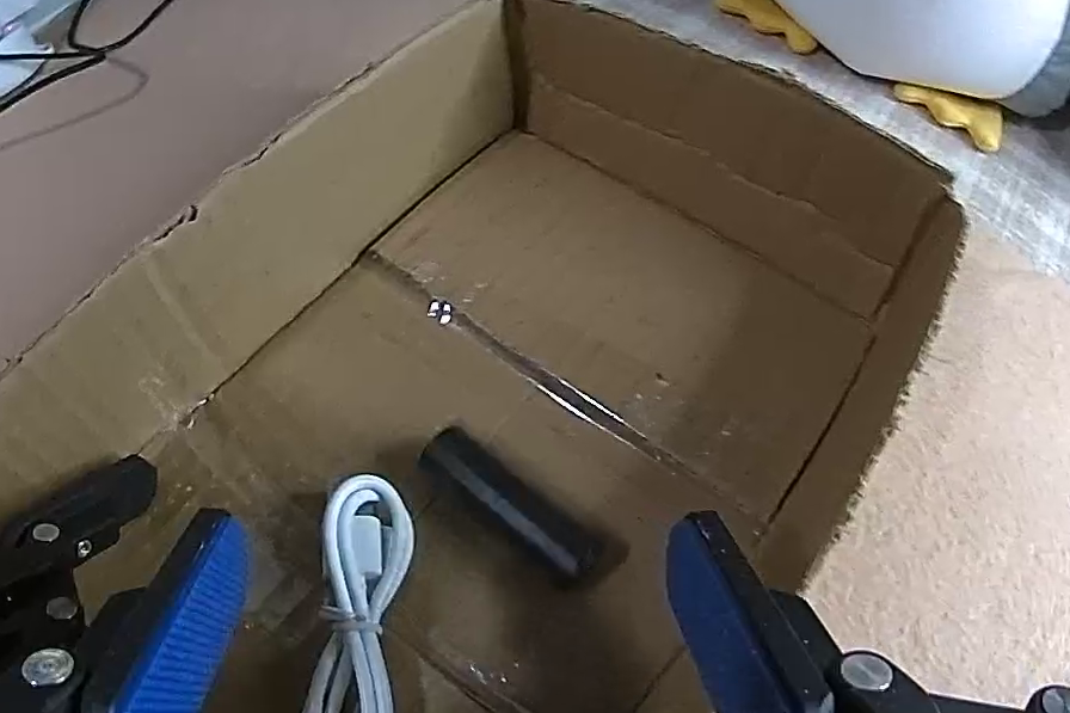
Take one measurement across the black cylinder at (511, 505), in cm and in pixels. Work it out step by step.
Real span ~ 5.7 cm
Edge pixels: (428, 443), (602, 574)
Span in pixels = sqrt((602 - 428)**2 + (574 - 443)**2) = 218 px
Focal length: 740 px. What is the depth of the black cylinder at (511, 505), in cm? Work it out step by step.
Depth = focal length * real span / span in pixels = 740 * 5.7 / 218 = 19.3 cm
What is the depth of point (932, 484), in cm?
18.3
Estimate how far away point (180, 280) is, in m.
0.192
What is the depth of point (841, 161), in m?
0.187
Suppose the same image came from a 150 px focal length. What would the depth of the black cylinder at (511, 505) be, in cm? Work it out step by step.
Depth = focal length * real span / span in pixels = 150 * 5.7 / 218 = 3.9 cm
